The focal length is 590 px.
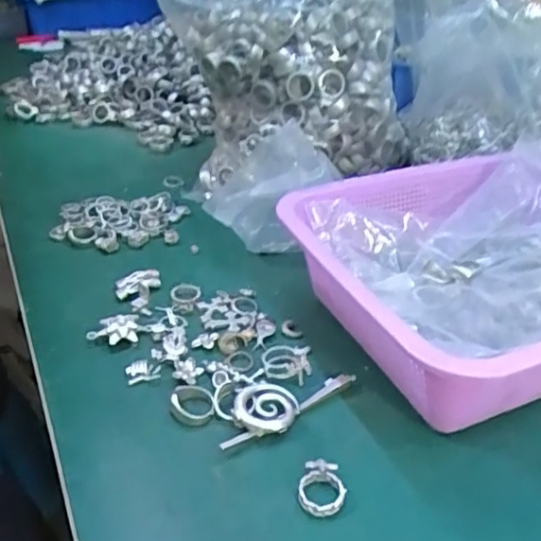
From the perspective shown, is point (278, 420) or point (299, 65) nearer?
point (278, 420)

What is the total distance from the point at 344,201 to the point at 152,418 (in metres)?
0.210

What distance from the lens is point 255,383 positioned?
381 mm

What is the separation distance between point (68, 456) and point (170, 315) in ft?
0.439

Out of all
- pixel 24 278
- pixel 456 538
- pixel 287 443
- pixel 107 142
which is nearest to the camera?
pixel 456 538

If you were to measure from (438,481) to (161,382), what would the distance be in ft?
0.585

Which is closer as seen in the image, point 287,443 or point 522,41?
point 287,443

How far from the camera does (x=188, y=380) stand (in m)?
0.385

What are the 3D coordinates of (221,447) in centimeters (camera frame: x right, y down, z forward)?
(-2.8, 10.1, 34.1)

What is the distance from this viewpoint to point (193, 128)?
30.90 inches

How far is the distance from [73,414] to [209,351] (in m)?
0.096

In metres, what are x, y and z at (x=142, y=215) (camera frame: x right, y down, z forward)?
(-0.121, -0.052, 0.562)

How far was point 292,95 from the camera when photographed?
1.771 ft

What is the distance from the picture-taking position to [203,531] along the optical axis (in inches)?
12.07

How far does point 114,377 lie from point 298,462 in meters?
0.137

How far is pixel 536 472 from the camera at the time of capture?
12.99 inches

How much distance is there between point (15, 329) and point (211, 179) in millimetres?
426

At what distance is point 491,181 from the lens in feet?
1.623

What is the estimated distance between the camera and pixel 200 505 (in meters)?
0.317

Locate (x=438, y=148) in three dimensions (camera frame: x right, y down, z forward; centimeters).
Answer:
(16.5, -12.0, 58.0)

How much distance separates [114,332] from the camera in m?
0.413

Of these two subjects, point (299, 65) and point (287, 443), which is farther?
point (299, 65)

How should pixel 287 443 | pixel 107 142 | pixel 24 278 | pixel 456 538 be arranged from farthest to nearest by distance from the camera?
pixel 107 142
pixel 24 278
pixel 287 443
pixel 456 538
